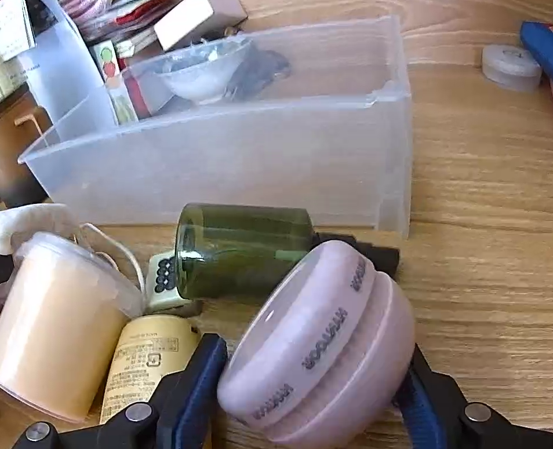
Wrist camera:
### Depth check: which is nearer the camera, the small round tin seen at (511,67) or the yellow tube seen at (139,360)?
the yellow tube

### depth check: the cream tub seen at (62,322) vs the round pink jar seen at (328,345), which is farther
the cream tub

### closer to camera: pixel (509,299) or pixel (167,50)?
pixel (509,299)

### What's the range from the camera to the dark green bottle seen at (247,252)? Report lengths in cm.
roughly 13.1 cm

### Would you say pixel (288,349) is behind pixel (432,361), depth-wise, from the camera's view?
no

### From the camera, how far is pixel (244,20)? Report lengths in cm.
roughly 36.5 cm

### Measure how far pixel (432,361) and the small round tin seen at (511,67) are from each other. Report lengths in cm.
roughly 29.2 cm

